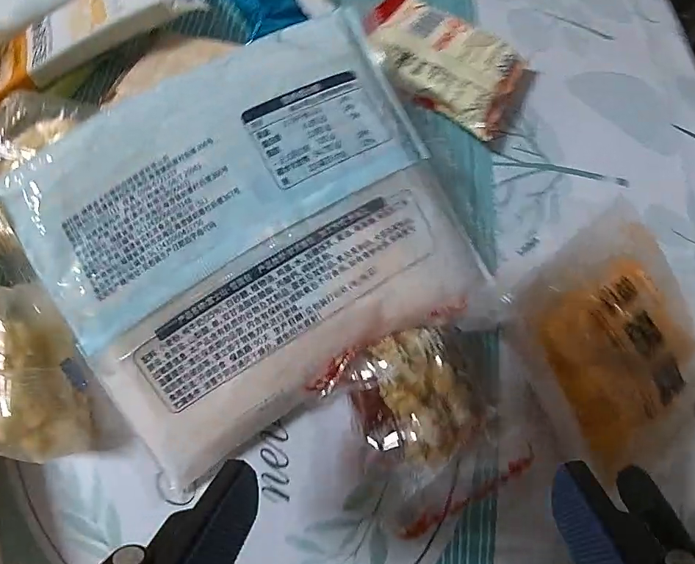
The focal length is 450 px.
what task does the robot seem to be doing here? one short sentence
it seems to be picking up or sorting packaged items on a table.
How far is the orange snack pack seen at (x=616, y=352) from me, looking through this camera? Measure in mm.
142 millimetres.
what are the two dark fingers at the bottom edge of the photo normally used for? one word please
gripping
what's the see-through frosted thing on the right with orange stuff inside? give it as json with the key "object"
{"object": "packet"}
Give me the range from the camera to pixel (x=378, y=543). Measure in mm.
157 millimetres.
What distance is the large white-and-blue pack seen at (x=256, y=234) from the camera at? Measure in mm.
138 millimetres.
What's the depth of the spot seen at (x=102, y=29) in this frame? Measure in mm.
151 millimetres.
